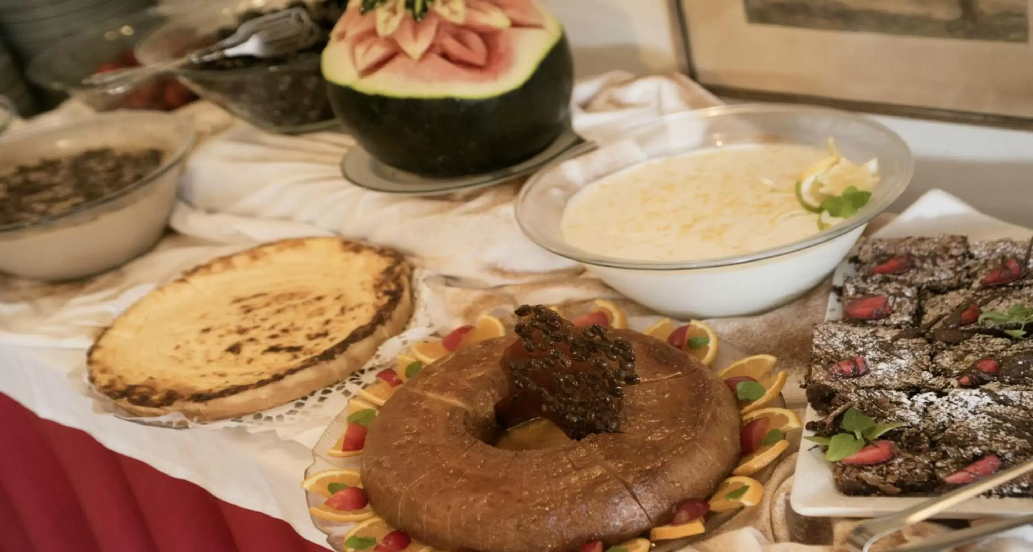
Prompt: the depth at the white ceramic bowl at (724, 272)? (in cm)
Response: The depth is 91.4 centimetres.

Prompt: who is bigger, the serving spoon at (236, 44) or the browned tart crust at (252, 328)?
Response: Larger one: the browned tart crust.

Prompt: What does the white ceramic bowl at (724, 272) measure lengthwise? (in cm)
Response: I'd guess 28.2 centimetres.

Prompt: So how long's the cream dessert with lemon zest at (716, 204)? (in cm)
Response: Best guess, 24.0 centimetres.

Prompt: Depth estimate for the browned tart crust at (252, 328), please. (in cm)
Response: Around 108.2 centimetres.

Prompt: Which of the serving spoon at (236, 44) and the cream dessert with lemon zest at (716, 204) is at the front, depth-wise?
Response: The cream dessert with lemon zest is closest.

